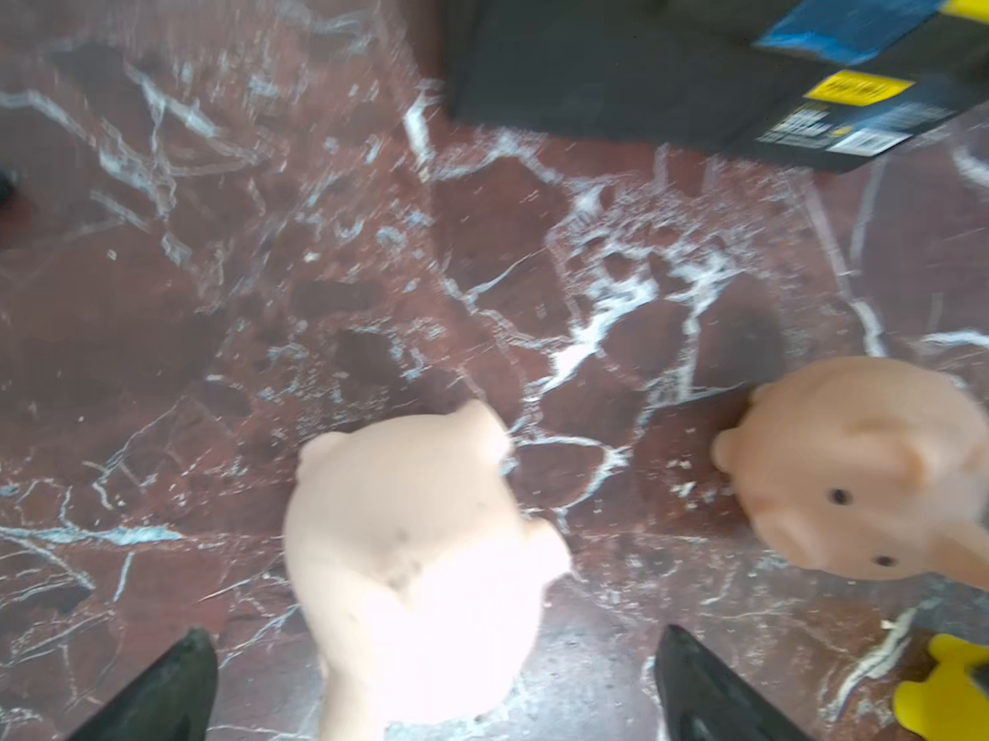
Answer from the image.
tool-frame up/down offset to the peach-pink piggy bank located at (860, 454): down 3 cm
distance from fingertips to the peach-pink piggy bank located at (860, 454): 24 cm
